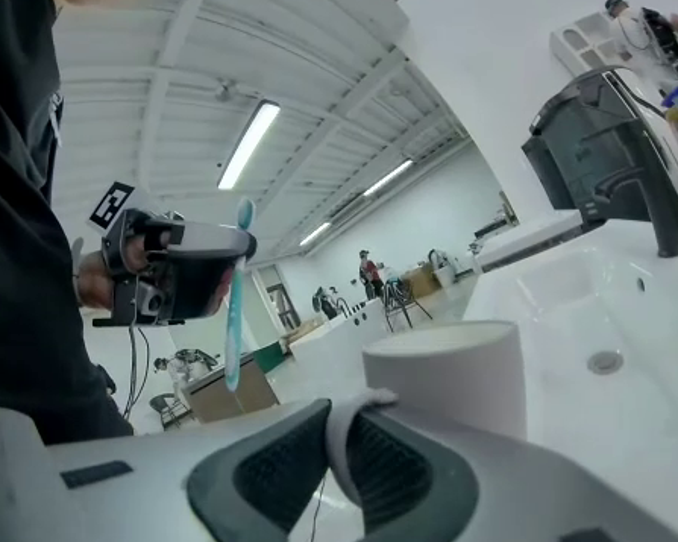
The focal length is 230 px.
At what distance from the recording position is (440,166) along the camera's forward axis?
13.364ft

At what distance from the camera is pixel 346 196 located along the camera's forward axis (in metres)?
4.548

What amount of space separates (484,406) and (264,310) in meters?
4.980

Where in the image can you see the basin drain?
(604,360)

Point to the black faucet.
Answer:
[660, 199]

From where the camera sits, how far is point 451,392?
0.089 m

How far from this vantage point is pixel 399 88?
8.143 feet

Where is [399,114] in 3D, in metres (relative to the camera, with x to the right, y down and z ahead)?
(0.894, -2.349, 3.037)

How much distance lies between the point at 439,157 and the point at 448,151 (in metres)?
0.208

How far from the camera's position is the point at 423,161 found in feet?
13.630

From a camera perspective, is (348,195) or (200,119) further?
(348,195)

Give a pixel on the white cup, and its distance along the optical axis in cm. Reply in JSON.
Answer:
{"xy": [454, 369], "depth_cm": 9.0}

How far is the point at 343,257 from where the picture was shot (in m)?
5.205

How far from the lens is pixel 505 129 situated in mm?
1286

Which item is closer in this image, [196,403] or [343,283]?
[196,403]

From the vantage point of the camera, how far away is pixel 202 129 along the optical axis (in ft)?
6.123

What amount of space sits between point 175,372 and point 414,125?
570.4cm

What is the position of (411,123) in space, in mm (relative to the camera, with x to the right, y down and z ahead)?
(1194, -2462, 3394)

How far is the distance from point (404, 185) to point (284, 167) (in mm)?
2452

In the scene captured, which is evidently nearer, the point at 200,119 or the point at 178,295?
the point at 178,295
